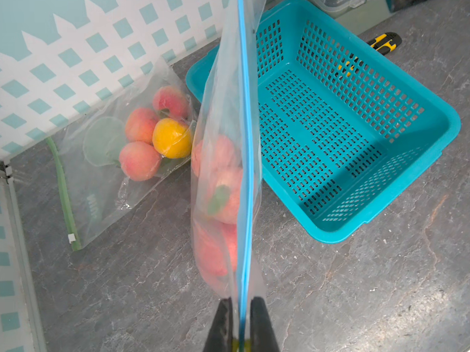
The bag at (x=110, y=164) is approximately 319 mm in width.
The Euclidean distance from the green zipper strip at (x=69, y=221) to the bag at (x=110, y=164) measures 126 mm.
